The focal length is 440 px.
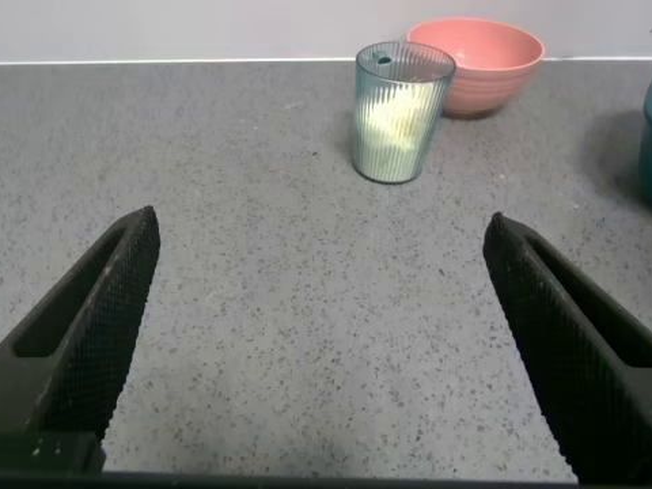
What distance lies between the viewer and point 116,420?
0.844ft

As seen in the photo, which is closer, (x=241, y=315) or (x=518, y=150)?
(x=241, y=315)

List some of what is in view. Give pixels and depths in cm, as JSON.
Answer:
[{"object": "cup", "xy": [401, 112], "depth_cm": 37.5}]

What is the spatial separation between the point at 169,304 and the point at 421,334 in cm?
18.6

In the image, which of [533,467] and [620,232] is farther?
[620,232]

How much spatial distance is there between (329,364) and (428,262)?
4.95 inches

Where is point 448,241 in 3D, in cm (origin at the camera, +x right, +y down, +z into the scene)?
(10.3, -0.3, 38.6)

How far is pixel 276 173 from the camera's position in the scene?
1.447 feet

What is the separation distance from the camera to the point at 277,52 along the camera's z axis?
62.3 centimetres

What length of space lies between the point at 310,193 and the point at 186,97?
249 millimetres

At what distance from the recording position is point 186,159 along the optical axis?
0.452m

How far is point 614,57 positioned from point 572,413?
739 millimetres

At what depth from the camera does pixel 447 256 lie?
0.373 meters

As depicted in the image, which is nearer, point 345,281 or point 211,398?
point 211,398

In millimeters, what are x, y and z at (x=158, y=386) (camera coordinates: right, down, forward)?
(-109, 92, 275)

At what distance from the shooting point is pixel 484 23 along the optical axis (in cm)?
54.9

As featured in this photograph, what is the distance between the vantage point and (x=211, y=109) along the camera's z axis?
525 millimetres

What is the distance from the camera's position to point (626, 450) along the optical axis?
0.075 m
